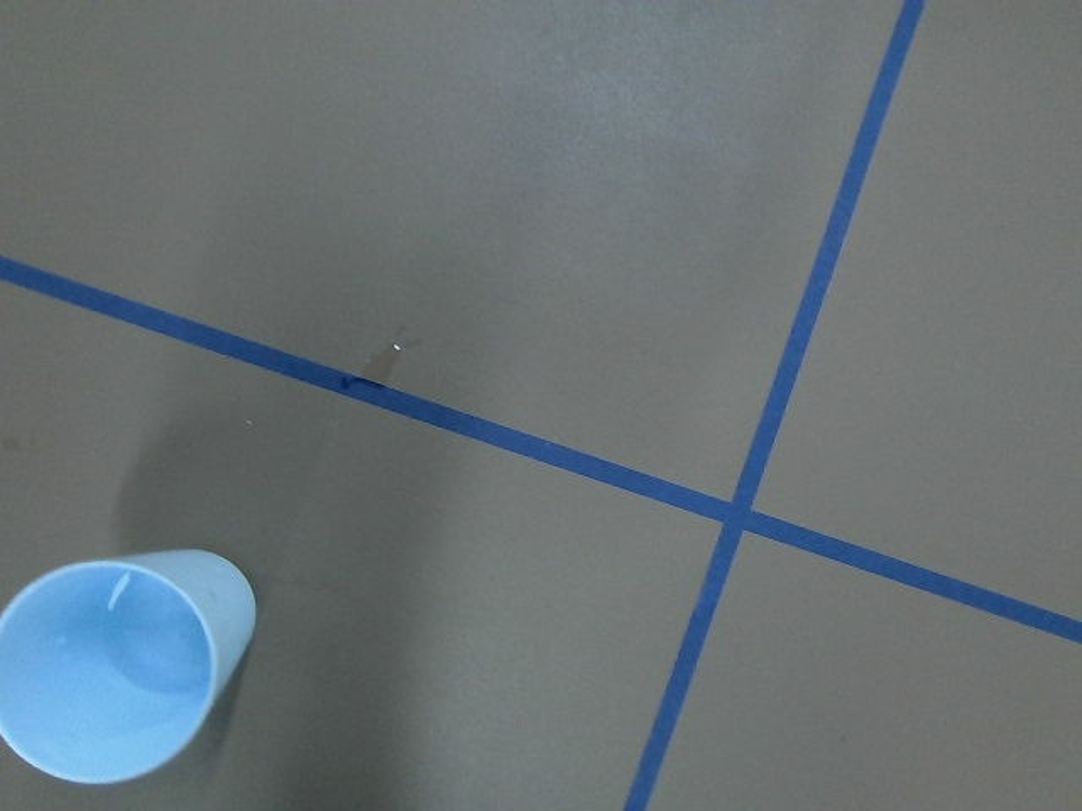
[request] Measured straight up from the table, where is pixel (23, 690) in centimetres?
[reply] 8.4
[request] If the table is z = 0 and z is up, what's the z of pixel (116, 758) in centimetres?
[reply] 8.3
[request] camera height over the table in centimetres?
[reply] 35.9
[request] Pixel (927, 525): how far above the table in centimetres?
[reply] 0.0
